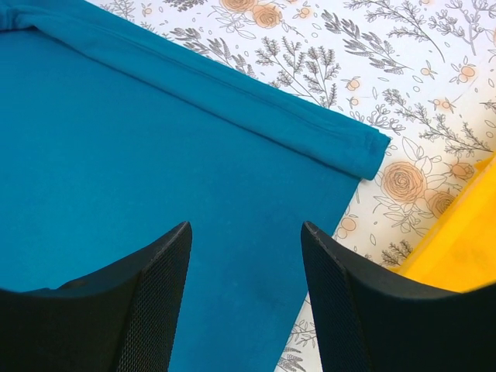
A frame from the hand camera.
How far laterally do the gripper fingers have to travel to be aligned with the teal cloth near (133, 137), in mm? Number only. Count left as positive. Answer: 109
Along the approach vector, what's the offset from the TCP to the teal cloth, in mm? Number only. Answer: 143
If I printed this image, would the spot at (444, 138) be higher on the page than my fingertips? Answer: yes
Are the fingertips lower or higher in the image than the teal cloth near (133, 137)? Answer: lower
